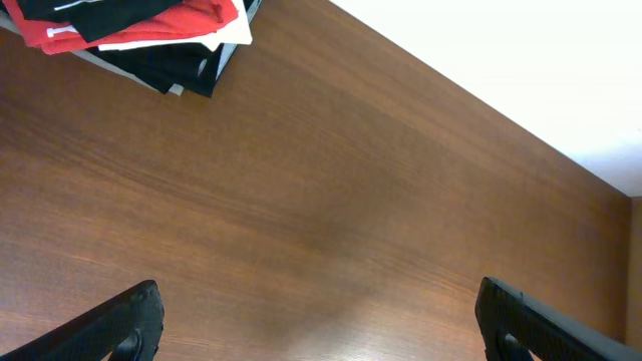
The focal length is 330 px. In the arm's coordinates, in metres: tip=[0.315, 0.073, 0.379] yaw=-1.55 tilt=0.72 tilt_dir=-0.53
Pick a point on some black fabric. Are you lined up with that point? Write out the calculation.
Black fabric: at (164, 64)
Going straight down, the gripper lands at: (201, 241)
Error right in the image: about -0.063 m
Error up in the image: about 0.222 m
Image right, in the arm's axes = (cos(yaw), sin(yaw)) = (cos(-1.55), sin(-1.55)) = (0.021, -1.000)
Image up, in the arm's axes = (-sin(yaw), cos(yaw)) = (1.000, 0.021)
Move = error right * image right + error up * image up = -0.063 * (0.021, -1.000) + 0.222 * (1.000, 0.021) = (0.221, 0.068) m
Goal = tip + move = (0.315, 0.073) + (0.221, 0.068) = (0.536, 0.141) m
Distance to move = sqrt(0.221^2 + 0.068^2) = 0.231 m
Lined up (within 0.02 m)? 0.231 >= 0.02, so no
